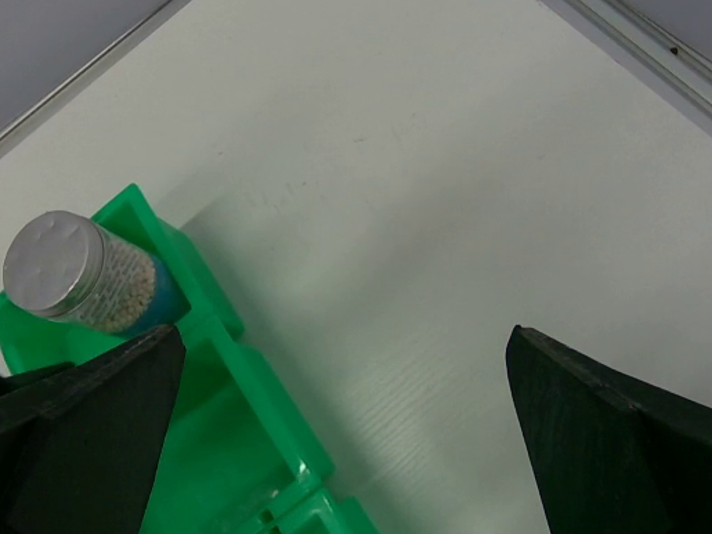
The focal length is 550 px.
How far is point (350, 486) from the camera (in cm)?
35.7
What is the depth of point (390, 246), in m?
0.40
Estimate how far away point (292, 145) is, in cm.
44.7
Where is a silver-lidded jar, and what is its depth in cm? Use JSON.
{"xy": [71, 271], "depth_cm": 28.2}
